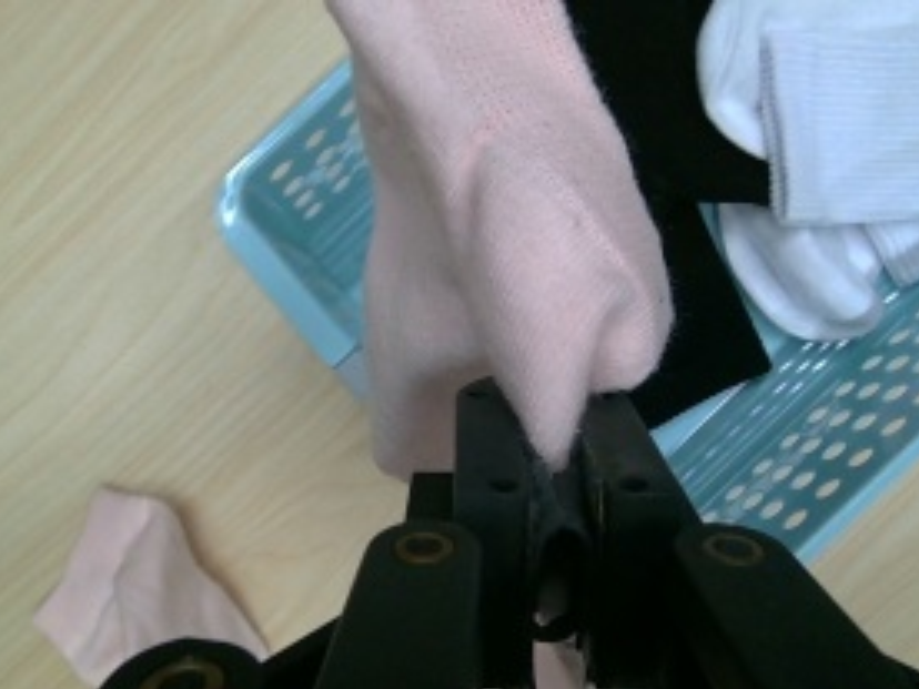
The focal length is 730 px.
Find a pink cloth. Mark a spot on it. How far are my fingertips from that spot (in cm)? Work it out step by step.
Where the fingertips would meet: pixel (534, 447), depth ≈ 11.4 cm
Pink cloth: pixel (138, 597), depth ≈ 30.3 cm
Forward = object depth - fingertip depth = 30.3 - 11.4 = 18.9 cm
Right of the fingertips ≈ -15.0 cm
Down from the fingertips ≈ 7.6 cm
Total distance = √(forward² + right² + down²) = √(18.9² + (-15.0)² + 7.6²) = 25.3 cm
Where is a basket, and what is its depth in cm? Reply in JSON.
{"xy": [787, 451], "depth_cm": 28.1}
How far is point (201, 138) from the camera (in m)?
0.300
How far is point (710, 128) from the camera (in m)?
0.277
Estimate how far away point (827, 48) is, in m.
0.269
